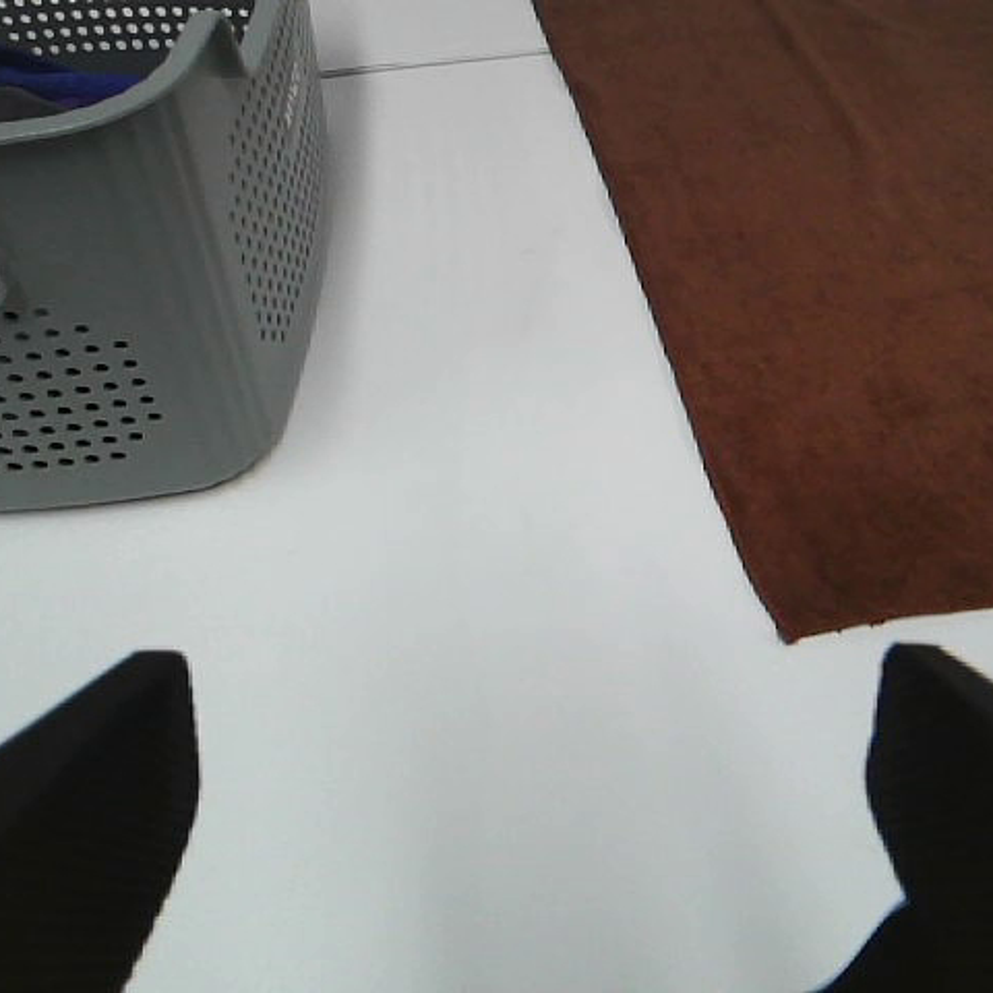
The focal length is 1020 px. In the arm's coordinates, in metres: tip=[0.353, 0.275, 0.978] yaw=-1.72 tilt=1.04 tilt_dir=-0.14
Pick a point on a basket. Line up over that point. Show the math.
Basket: at (83, 311)
Going straight down, the gripper lands: below the image
Error right in the image: about -0.155 m
Error up in the image: about 0.215 m
Image right, in the arm's axes = (cos(yaw), sin(yaw)) = (cos(-1.72), sin(-1.72)) = (-0.149, -0.989)
Image up, in the arm's axes = (-sin(yaw), cos(yaw)) = (0.989, -0.149)
Move = error right * image right + error up * image up = -0.155 * (-0.149, -0.989) + 0.215 * (0.989, -0.149) = (0.236, 0.121) m
New position = tip + move = (0.353, 0.275) + (0.236, 0.121) = (0.589, 0.396) m
Length of the move = sqrt(0.236^2 + 0.121^2) = 0.265 m
Already lined up (within 0.02 m)? 0.265 >= 0.02, so no
